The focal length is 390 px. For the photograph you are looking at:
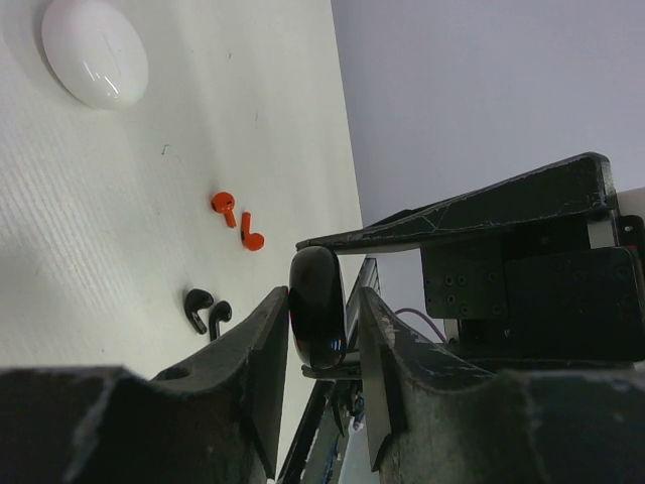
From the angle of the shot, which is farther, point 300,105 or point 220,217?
point 300,105

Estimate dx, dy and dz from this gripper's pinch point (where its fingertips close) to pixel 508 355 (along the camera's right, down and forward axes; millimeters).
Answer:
(74, 26, 6)

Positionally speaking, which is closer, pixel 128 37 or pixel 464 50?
pixel 128 37

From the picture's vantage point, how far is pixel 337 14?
691 millimetres

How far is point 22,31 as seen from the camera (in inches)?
6.24

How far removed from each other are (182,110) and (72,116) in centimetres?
8.6

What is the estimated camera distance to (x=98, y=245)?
188 millimetres

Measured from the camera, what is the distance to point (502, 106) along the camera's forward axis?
26.99 inches

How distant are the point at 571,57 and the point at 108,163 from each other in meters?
0.716

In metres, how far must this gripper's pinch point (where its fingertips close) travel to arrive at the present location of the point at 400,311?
0.791

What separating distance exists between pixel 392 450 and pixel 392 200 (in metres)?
0.753

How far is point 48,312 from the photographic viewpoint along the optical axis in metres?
0.163

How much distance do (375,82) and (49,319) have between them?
67.8cm

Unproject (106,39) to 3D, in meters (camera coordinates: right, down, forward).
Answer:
(-0.099, -0.090, 0.173)

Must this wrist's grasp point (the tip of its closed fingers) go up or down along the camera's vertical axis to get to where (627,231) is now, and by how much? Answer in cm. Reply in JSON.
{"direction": "up", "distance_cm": 2.3}

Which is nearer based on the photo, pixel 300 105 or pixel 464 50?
pixel 300 105

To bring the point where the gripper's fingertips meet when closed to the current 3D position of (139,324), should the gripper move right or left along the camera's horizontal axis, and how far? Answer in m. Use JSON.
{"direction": "left", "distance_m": 0.100}

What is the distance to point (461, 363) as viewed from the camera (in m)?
0.080

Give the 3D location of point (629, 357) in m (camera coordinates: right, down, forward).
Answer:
(0.106, 0.041, 0.137)

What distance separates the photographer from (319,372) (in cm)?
16.1

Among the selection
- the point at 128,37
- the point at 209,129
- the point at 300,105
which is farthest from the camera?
the point at 300,105

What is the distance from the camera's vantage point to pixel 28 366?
15.4 centimetres

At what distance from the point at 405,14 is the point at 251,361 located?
73.1 centimetres

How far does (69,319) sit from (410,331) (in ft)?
0.503

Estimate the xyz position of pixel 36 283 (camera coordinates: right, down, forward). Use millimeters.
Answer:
(-119, 17, 158)

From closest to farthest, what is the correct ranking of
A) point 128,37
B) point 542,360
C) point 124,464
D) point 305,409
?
point 124,464
point 542,360
point 128,37
point 305,409

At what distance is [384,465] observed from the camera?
0.083m
